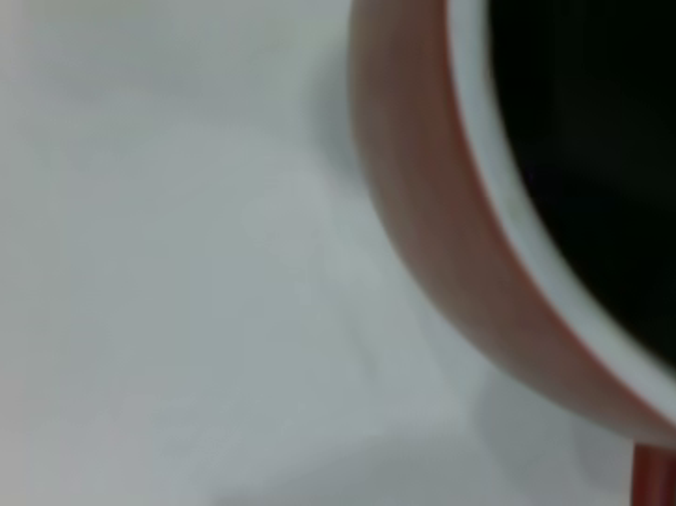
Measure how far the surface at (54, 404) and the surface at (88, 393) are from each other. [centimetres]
0.6 centimetres

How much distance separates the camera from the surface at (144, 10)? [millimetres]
195 millimetres

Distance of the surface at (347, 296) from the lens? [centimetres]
19.8 centimetres

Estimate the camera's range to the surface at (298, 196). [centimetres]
19.8 centimetres

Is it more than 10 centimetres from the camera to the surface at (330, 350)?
yes

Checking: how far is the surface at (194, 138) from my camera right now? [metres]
0.197 metres

